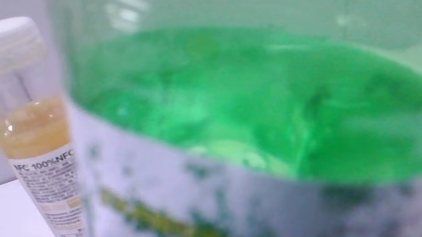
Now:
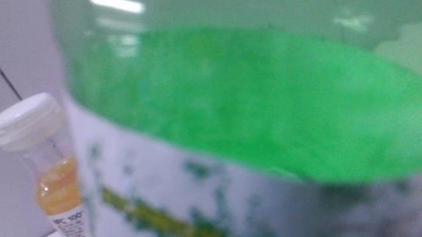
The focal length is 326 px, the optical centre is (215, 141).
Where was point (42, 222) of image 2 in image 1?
[3, 168]
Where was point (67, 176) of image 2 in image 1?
[37, 118]
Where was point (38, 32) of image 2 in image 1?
out of view
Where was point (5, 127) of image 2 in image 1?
out of view
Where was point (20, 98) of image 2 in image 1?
out of view
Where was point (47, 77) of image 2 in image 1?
[29, 9]
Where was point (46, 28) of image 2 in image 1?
out of view
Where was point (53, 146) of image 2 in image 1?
[25, 80]
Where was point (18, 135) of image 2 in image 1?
out of view
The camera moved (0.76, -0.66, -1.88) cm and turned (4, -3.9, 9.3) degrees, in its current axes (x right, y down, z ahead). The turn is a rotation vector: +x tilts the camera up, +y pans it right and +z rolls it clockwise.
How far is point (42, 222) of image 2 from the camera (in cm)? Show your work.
Match in image 1: (3, 168)
Lens distortion: small
Corrected for the turn = (3, 168) rotated by (-4, 3.9, -9.3) degrees = (40, 221)
Shift in x = 40 − 42 = -2 px, too small to triangulate
Depth by eye ≈ 38.6 cm
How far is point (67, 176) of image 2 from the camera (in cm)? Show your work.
Match in image 1: (37, 118)
Lens distortion: small
Corrected for the turn = (37, 118) rotated by (-4, 3.9, -9.3) degrees = (65, 167)
Shift in y = 167 − 176 = -9 px, too small to triangulate
Depth by eye ≈ 19.5 cm
